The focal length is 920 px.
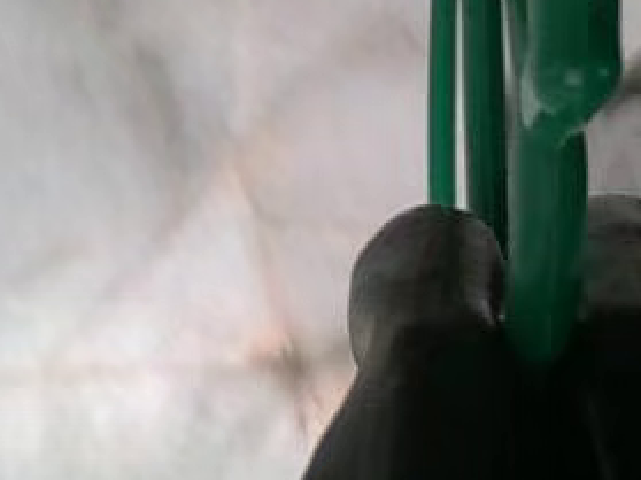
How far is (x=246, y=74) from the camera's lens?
577mm

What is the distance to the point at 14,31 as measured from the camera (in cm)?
58.7

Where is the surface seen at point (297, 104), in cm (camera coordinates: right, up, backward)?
(-1.3, 8.4, -57.6)

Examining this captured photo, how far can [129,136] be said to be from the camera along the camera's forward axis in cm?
59.0

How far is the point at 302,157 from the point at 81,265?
0.15 meters

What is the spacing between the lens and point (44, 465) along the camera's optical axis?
0.63 meters

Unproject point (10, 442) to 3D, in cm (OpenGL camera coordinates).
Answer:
(-19.8, -13.1, -63.2)

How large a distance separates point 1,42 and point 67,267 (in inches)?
5.67

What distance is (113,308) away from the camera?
60.9cm

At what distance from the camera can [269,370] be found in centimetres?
60.8

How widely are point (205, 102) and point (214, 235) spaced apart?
0.08 metres

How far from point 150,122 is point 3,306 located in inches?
5.94

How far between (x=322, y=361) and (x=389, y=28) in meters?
0.22

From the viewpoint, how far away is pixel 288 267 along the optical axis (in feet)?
1.95

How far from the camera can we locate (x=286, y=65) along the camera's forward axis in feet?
1.88

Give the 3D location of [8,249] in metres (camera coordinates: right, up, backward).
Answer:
(-0.193, -0.005, -0.608)

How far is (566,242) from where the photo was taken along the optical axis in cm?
7.0
